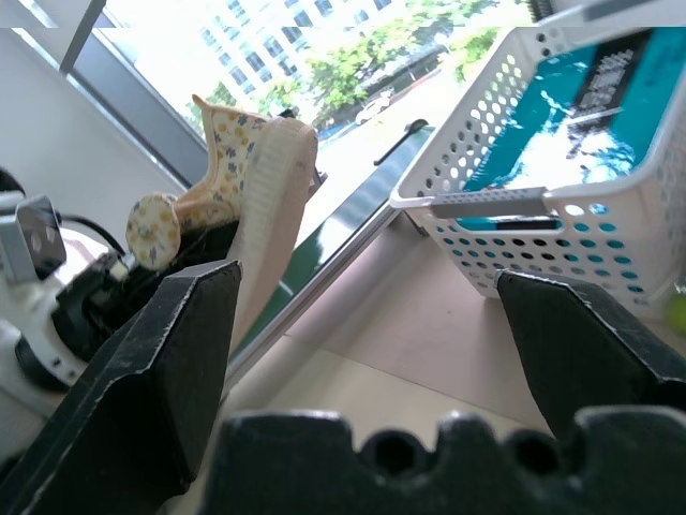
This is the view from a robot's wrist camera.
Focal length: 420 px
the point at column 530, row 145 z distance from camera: 35.4 centimeters
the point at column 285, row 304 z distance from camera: 42.0 centimeters
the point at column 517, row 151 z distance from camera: 36.0 centimeters
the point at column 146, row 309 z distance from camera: 7.0 centimeters
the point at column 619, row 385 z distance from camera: 6.4 centimeters
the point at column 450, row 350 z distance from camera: 34.2 centimeters
